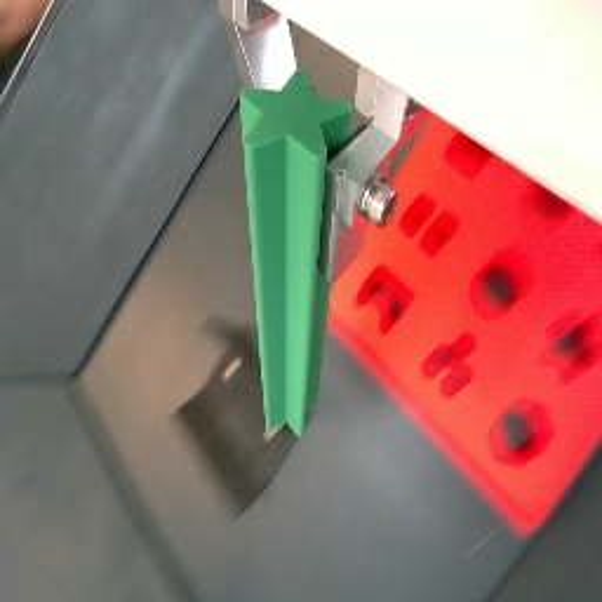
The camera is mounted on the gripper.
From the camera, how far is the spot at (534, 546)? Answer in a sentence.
Measured from the camera, the spot at (534, 546) is 32.0 cm away.
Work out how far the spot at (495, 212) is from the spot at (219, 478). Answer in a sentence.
Measured point to point, the spot at (495, 212) and the spot at (219, 478) are 34.1 cm apart.
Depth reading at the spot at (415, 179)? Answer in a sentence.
The image puts the spot at (415, 179) at a depth of 35.3 cm.
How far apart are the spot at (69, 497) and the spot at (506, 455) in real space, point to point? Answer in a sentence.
The segment joining the spot at (69, 497) and the spot at (506, 455) has a length of 49.5 cm.
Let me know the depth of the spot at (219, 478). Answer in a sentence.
In camera coordinates, the spot at (219, 478) has a depth of 40.3 cm.
